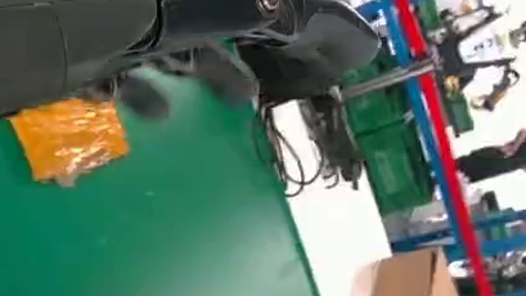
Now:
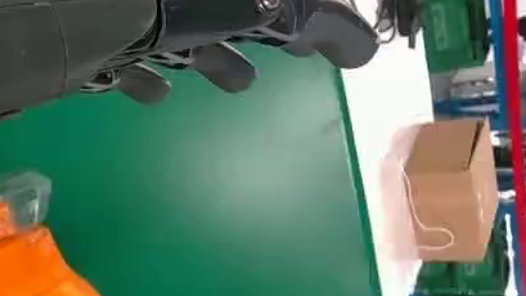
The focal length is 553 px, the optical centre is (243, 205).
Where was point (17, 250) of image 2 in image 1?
out of view
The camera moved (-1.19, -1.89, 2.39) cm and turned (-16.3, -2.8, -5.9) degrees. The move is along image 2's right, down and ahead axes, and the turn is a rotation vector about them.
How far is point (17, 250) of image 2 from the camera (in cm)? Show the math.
Same point in image 1: out of view, so can't triangulate
Depth: about 26.5 cm
